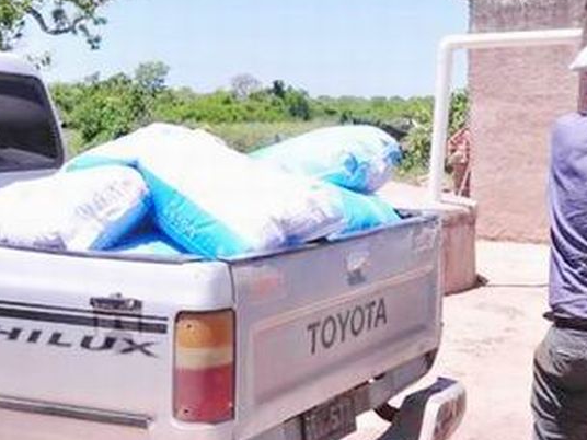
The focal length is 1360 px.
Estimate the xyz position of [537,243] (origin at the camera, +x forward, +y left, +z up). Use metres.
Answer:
(15.37, -2.78, -0.28)

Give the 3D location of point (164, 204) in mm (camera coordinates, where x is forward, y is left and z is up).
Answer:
(4283, 394, 52)

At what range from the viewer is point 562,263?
4489 millimetres

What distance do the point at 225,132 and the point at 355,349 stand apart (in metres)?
35.4

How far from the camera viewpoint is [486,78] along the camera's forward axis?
15752 mm

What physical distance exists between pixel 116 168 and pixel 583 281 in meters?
1.54

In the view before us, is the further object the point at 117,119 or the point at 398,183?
the point at 117,119

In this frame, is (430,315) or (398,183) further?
(398,183)

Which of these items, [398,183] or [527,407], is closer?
[527,407]

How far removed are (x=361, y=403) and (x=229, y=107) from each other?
194ft

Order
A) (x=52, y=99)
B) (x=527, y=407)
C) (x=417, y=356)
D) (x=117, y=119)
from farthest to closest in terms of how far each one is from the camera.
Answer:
(x=117, y=119)
(x=527, y=407)
(x=52, y=99)
(x=417, y=356)

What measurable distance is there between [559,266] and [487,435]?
2863 millimetres

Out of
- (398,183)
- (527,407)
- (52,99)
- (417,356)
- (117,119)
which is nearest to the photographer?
(417,356)

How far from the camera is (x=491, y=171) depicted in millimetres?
15696

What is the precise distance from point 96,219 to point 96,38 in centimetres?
2399

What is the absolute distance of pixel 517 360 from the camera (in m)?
8.99

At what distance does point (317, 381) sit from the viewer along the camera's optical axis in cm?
443

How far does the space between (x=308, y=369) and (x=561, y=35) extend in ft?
26.0

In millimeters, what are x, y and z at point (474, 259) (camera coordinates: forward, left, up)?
(11588, -1554, -346)

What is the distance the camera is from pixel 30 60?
20.1 feet

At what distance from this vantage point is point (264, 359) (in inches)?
161

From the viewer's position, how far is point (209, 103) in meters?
64.7

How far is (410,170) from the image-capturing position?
27654 mm
